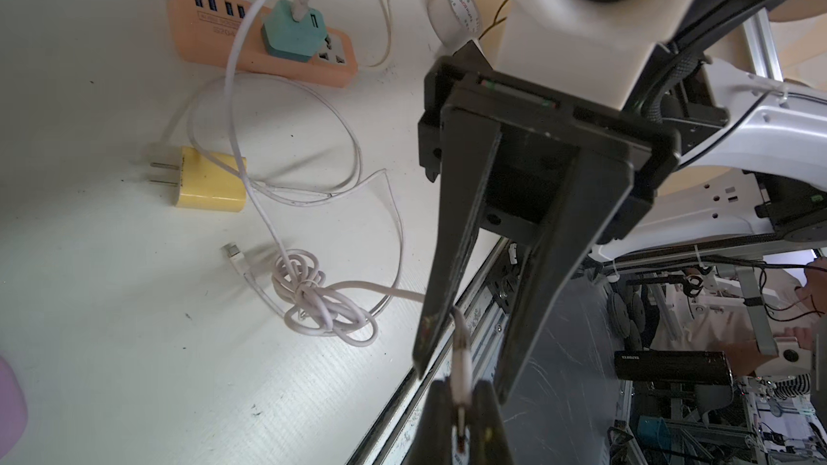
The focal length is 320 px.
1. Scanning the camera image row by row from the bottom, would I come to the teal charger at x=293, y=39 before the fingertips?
no
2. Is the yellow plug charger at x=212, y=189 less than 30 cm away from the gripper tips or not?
yes
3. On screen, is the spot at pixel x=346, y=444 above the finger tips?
no
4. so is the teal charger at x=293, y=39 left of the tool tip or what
yes
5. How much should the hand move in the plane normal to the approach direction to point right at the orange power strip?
20.9 cm to the left / 10.5 cm up
